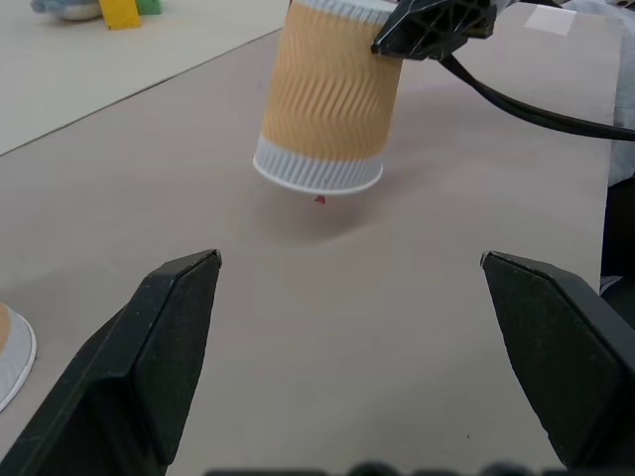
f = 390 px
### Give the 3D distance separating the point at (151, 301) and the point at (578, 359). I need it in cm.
7.5

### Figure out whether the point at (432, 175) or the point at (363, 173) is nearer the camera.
point at (363, 173)

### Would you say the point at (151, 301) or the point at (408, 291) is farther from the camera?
point at (408, 291)

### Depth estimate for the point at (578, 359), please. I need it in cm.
6.6

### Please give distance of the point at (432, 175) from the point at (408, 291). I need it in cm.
11.1

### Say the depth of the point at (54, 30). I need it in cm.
46.7

